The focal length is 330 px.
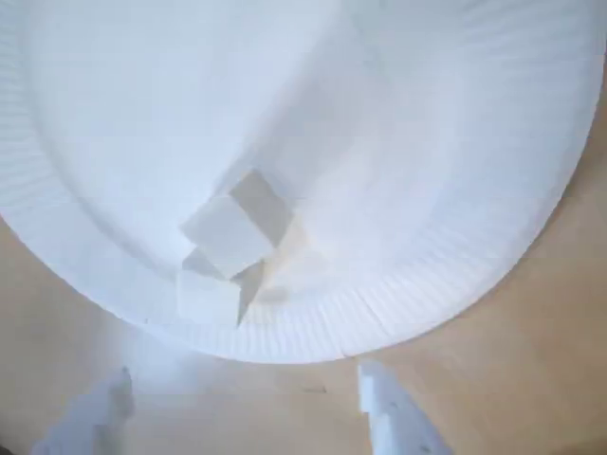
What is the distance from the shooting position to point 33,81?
108mm

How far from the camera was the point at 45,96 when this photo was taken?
0.110 m

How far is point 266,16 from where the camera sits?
0.088m

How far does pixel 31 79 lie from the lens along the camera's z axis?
0.352 feet

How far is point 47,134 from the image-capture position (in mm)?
117
